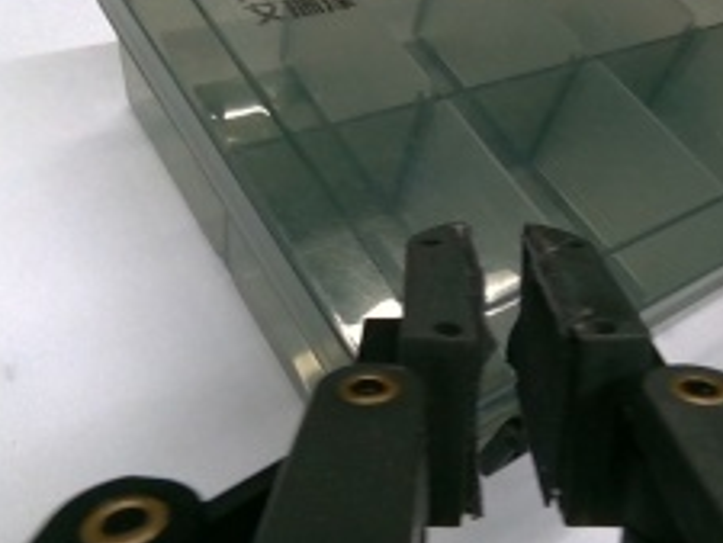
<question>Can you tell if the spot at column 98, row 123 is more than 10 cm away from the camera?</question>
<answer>Yep</answer>
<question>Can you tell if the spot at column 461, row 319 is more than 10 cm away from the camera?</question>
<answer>Nope</answer>
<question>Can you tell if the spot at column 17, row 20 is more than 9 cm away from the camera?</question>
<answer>Yep</answer>
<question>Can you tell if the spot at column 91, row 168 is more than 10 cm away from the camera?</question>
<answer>Yep</answer>
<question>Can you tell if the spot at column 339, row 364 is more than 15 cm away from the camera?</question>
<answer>Nope</answer>
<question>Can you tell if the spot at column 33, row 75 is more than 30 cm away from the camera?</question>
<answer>Nope</answer>
